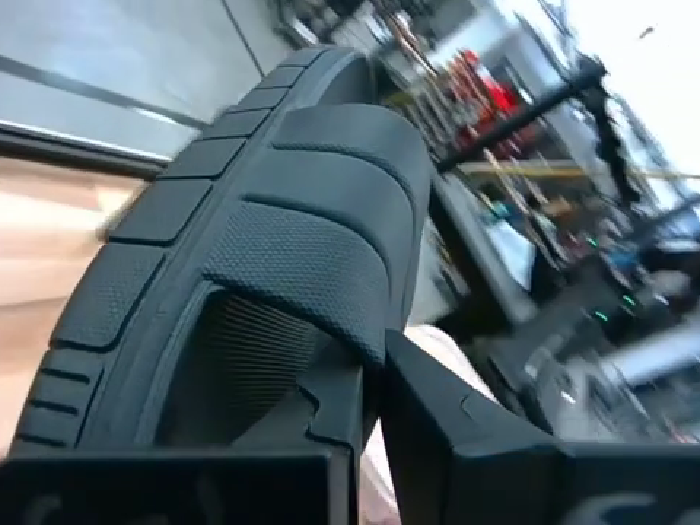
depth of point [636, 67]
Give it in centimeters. 396.7
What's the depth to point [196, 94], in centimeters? 253.4
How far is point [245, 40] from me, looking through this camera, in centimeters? 350.3
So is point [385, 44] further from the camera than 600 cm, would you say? No
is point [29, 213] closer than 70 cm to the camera Yes
